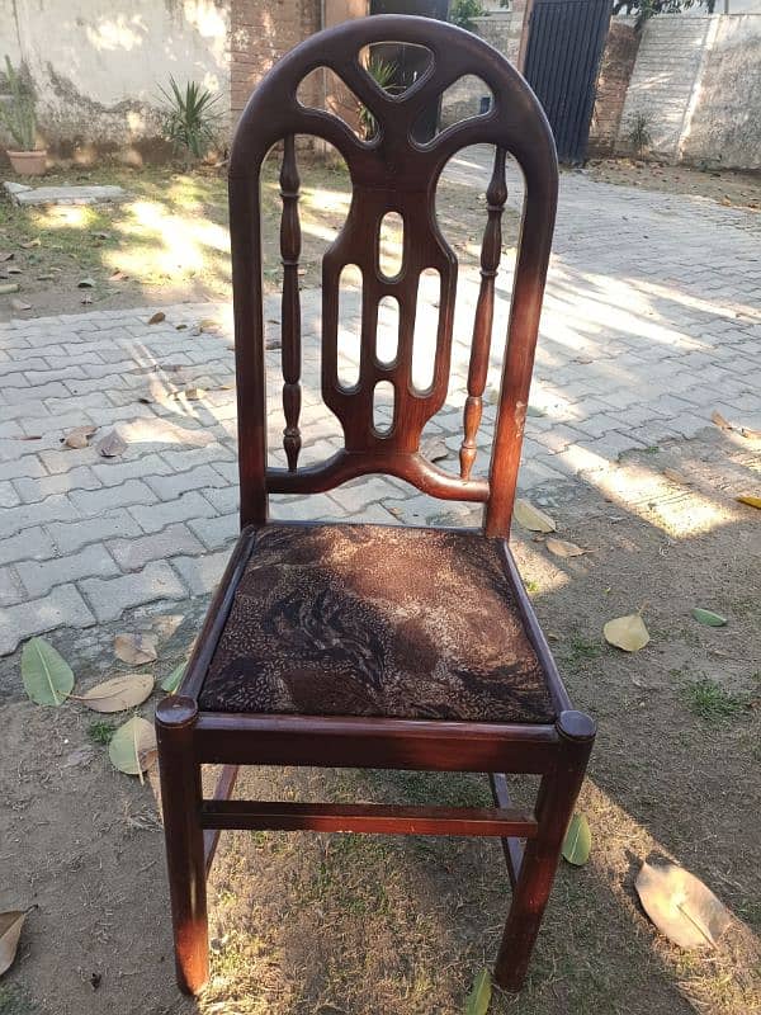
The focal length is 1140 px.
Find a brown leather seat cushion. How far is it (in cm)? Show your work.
Location: (376, 629)
Edges: (228, 619), (528, 640)
Size in the image = √((528 - 228)² + (640 - 619)²) = 301 px
Real size ≈ 34.9 cm
Depth = focal length × real size / size in the image = 1140 × 34.9 / 301 = 132.2 cm
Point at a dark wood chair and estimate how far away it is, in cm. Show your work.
Location: (377, 586)
Edges: (194, 990), (400, 23)
Size in the image = √((400 - 194)² + (990 - 23)²) = 989 px
Real size ≈ 117.7 cm
Depth = focal length × real size / size in the image = 1140 × 117.7 / 989 = 135.7 cm
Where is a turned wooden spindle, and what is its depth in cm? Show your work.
Location: (291, 302)
Edges: (291, 135), (291, 470)
Size in the image = 470 - 135 = 335 px
Real size ≈ 43.1 cm
Depth = focal length × real size / size in the image = 1140 × 43.1 / 335 = 146.7 cm
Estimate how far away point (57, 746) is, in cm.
167.3
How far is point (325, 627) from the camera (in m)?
1.33
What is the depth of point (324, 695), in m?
1.24
